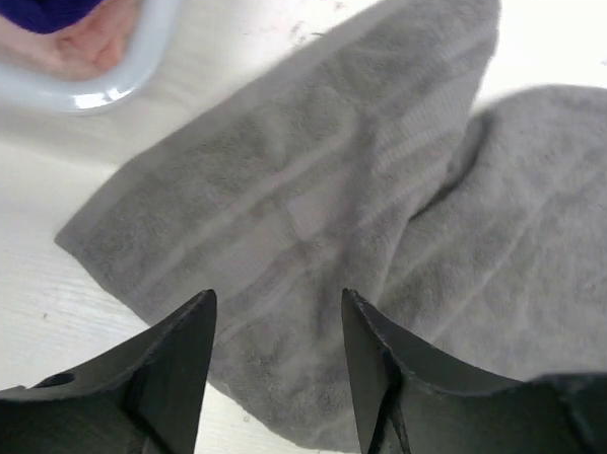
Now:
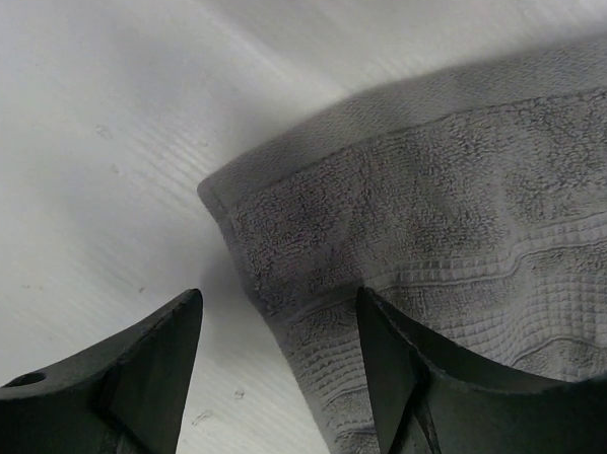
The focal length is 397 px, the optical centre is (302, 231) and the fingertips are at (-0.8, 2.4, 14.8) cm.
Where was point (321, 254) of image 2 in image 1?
[137, 251]
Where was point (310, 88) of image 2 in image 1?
[98, 171]
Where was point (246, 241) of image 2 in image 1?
[93, 260]
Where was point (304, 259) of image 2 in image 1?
[128, 257]
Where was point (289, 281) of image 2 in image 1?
[125, 272]
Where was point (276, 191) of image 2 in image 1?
[100, 227]
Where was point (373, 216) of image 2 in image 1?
[155, 221]
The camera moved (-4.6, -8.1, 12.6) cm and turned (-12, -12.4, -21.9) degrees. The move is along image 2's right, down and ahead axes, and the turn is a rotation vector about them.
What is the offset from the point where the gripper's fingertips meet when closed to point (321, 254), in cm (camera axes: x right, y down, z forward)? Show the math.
Same point in image 1: (137, 251)
Lens distortion: small
With the camera's turn undone = (137, 251) rotated by (12, 12.4, 21.9) degrees = (246, 125)
Parallax in y = 125 - 254 = -129 px
Pixels from centre = 125 - 231 = -106 px
Depth = (focal length · move down - pixels from centre · move ahead) / parallax = (397 · (-8.1) - (-106) · 12.6) / (-129) = (-3215.7 - (-1335.6)) / (-129) = -1880.1 / (-129) = 14.6 cm
Right of the camera = (x - centre x) · depth / focal length = (321 - 302) · 14.6 / 397 = 0.7 cm
Down from the camera = (y - centre y) · depth / focal length = (254 - 231) · 14.6 / 397 = 0.8 cm
From the fingertips = (right, down, depth) - fingertips = (0.7, 0.8, 14.6) - (-0.8, 2.4, 14.8) = (1.5, -1.6, -0.2) cm
Between the fingers? maybe
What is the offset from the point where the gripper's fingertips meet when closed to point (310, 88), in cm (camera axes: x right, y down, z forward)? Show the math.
Same point in image 1: (98, 171)
Lens distortion: small
With the camera's turn undone = (98, 171) rotated by (12, 12.4, 21.9) degrees = (237, 34)
Parallax in x = 237 - 310 = -73 px
Pixels from centre = 237 - 302 = -65 px
Depth = (focal length · move right - pixels from centre · move ahead) / parallax = (397 · (-4.6) - (-65) · 12.6) / (-73) = (-1826.2 - (-819)) / (-73) = -1007.2 / (-73) = 13.8 cm
Right of the camera = (x - centre x) · depth / focal length = (310 - 302) · 13.8 / 397 = 0.3 cm
Down from the camera = (y - centre y) · depth / focal length = (88 - 231) · 13.8 / 397 = -5.0 cm
From the fingertips = (right, down, depth) - fingertips = (0.3, -5.0, 13.8) - (-0.8, 2.4, 14.8) = (1.1, -7.4, -1.0) cm
Between the fingers? no
